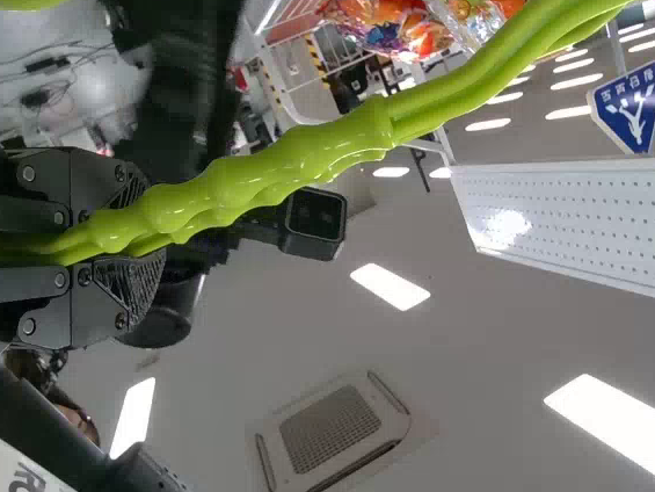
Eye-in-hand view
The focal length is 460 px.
What's the distance to the spot at column 430, row 470 from the camera position? [cm] A rough figure will do.

205 centimetres.

Range to the spot at column 378, row 11? [cm] A rough figure will do.

64 centimetres.

Check whether the distance from the camera to the spot at column 37, row 74 is below 500 centimetres. Reply YES or NO.

YES.

What's the camera's distance to the spot at column 353, row 487? [cm] A rough figure will do.

213 centimetres.

Where along the depth axis is the spot at column 606, row 362, counting from the camera? [cm] A rough figure will do.

221 centimetres.

Depth reading at the spot at column 50, row 489? [cm] A rough figure will do.

36 centimetres.

